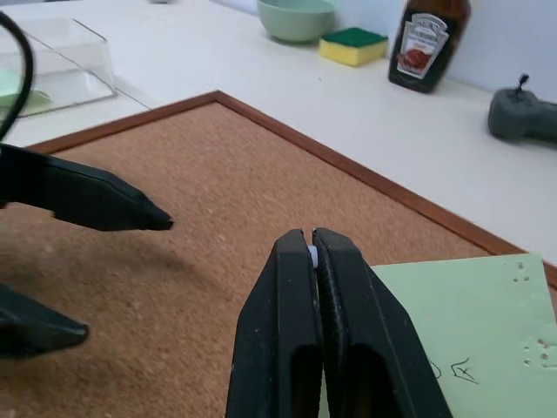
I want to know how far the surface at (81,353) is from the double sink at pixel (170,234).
I don't see the double sink anywhere in the frame.
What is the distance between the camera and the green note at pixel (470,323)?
The distance between the lens and the green note at pixel (470,323) is 9.9 cm.
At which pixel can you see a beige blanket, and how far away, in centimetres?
I can't find the beige blanket in this picture.
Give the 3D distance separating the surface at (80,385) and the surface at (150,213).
The straight-line distance between the surface at (80,385) and the surface at (150,213) is 7.6 cm.
